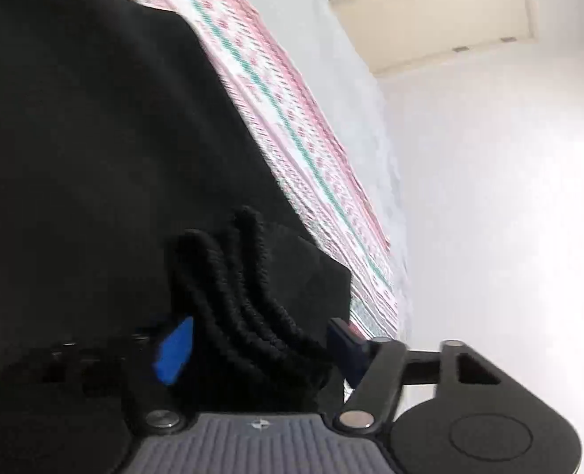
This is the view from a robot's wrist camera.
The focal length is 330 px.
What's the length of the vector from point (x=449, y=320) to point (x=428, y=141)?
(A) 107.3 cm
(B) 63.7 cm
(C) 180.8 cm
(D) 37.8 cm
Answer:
(A)
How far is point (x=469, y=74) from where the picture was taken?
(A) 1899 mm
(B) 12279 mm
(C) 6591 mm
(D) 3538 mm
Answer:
(A)
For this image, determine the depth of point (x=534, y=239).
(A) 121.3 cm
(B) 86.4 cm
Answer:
(A)
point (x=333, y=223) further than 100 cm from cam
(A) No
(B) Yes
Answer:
(A)
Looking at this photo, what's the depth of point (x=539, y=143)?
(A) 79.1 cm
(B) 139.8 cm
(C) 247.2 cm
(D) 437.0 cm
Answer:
(B)
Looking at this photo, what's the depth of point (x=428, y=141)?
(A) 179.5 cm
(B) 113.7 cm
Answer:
(A)
